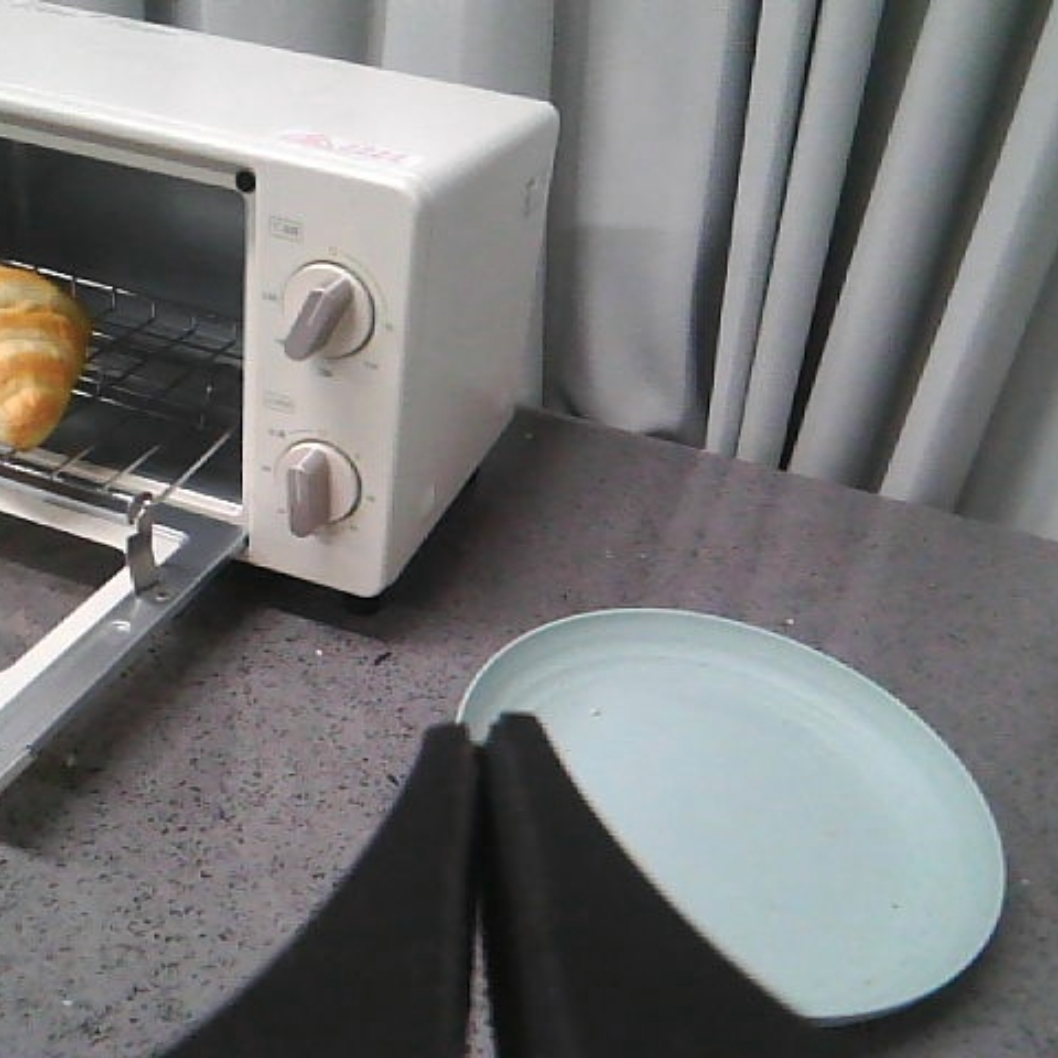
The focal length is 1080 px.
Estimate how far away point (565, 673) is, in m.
0.477
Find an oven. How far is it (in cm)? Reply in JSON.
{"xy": [294, 241], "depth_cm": 41.0}
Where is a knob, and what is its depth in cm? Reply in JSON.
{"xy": [329, 303], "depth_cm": 40.2}
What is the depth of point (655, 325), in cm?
70.8
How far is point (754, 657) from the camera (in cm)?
49.1
